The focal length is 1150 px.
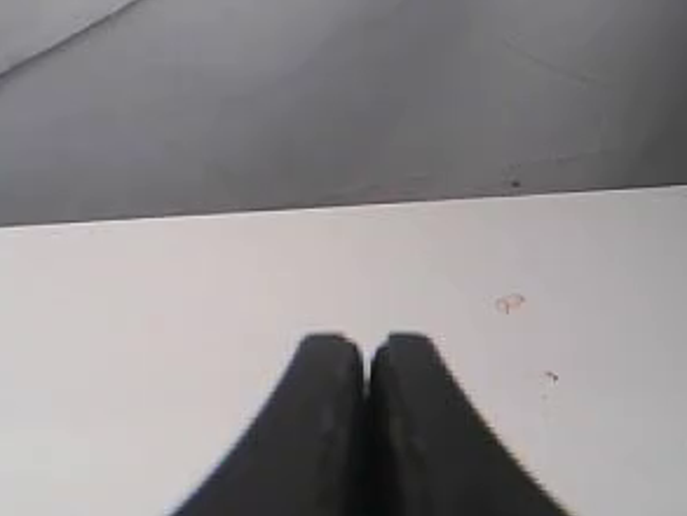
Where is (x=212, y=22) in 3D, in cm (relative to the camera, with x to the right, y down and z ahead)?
(-10.8, -19.3, 93.7)

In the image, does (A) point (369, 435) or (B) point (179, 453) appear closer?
(A) point (369, 435)

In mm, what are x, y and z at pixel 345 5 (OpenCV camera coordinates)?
(2, -211, 954)

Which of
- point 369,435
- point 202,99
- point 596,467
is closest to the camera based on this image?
point 369,435

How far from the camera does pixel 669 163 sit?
3.449ft

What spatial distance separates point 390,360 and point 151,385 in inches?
17.57

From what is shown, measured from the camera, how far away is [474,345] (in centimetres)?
56.2

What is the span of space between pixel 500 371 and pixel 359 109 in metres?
0.49

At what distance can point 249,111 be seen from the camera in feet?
3.20

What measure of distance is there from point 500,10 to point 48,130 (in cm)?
39.5

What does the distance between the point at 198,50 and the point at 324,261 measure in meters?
0.36

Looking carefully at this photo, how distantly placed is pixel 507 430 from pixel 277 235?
228mm

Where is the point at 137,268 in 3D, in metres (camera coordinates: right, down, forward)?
(-0.116, 0.006, 0.654)

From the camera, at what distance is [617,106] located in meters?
1.03

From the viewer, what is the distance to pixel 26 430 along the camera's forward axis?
518mm

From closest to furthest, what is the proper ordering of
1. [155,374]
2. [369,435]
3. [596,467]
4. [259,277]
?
[369,435], [596,467], [155,374], [259,277]

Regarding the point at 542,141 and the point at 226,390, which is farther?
the point at 542,141

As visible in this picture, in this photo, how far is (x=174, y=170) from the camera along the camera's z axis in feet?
3.23

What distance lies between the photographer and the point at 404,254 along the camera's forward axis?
2.135 ft

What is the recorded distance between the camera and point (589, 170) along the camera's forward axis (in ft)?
3.45

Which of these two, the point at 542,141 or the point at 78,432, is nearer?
the point at 78,432

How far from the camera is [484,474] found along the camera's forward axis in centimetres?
8.9

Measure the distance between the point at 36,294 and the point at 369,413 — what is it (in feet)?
1.83
